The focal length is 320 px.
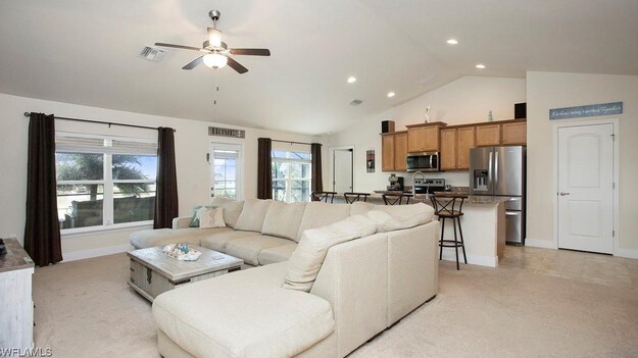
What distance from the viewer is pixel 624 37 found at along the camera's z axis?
11.6 feet

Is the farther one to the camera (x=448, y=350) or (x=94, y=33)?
(x=94, y=33)

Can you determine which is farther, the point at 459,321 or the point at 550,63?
the point at 550,63

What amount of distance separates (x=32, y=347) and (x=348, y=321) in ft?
7.48

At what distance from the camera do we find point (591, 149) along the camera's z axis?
5.01 meters

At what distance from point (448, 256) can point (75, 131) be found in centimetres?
579

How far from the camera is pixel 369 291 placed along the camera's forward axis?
88.4 inches

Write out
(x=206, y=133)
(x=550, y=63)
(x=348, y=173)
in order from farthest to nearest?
1. (x=348, y=173)
2. (x=206, y=133)
3. (x=550, y=63)

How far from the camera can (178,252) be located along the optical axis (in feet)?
10.7

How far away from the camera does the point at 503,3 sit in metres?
3.17

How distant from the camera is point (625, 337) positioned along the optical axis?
2421mm

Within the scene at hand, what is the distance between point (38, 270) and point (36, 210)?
0.81 m

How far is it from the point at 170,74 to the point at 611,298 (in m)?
5.75

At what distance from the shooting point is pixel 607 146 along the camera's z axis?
16.0ft

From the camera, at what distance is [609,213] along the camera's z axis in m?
4.87

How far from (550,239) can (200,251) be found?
5.45m

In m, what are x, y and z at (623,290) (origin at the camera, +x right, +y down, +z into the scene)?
(3.18, 1.16, 3.39)

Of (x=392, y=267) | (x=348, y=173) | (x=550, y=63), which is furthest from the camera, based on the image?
(x=348, y=173)

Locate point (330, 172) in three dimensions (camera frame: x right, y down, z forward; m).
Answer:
(0.31, -0.17, 9.02)

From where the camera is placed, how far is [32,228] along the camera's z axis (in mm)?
4350

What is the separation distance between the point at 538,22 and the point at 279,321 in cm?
396

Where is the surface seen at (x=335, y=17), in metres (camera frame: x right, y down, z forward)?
(0.19, -1.90, 3.80)
